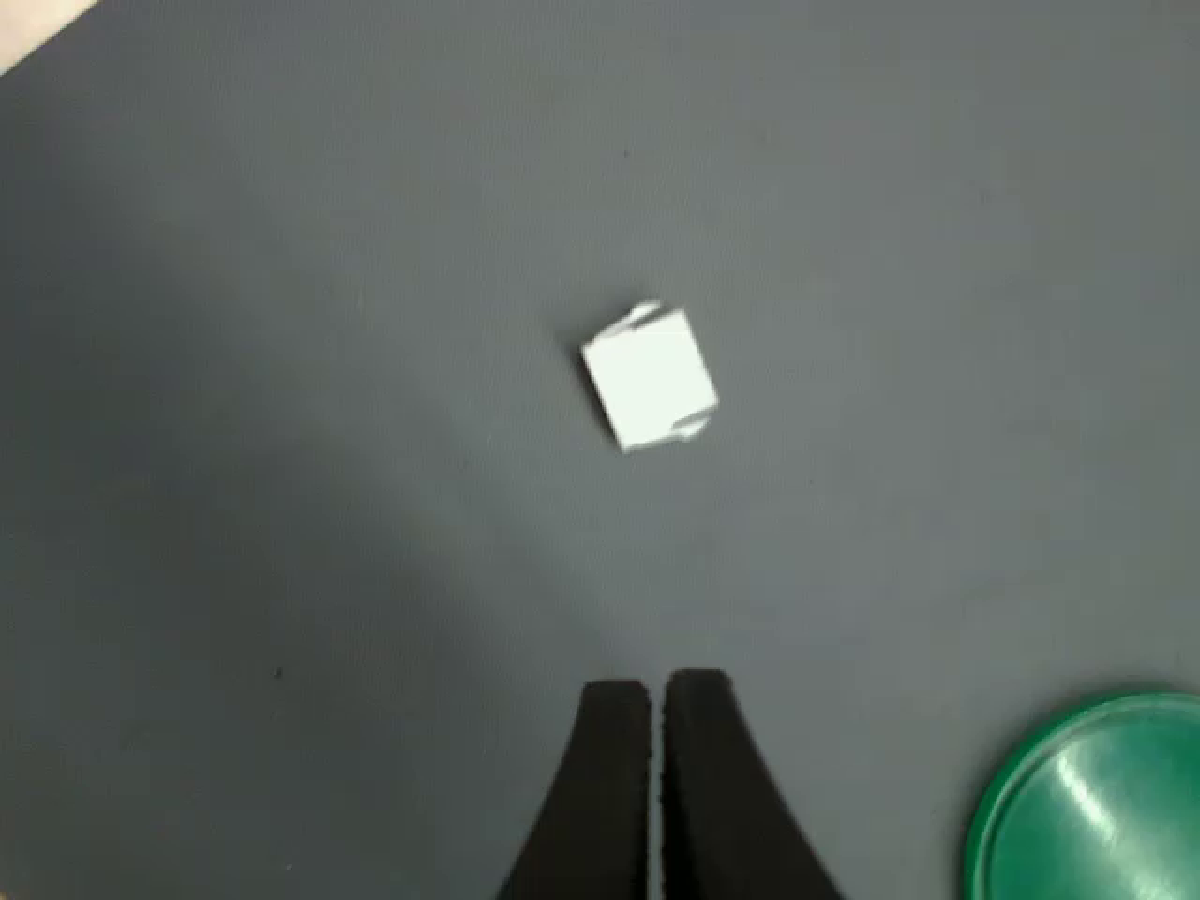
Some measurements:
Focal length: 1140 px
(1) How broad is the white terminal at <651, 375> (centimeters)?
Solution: Probably around 2.6 cm.
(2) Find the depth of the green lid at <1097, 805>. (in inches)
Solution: 10.9 in.
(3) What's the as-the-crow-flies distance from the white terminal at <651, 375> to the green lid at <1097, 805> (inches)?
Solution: They're about 6.0 in apart.
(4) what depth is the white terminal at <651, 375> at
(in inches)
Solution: Looks like 9.7 in.
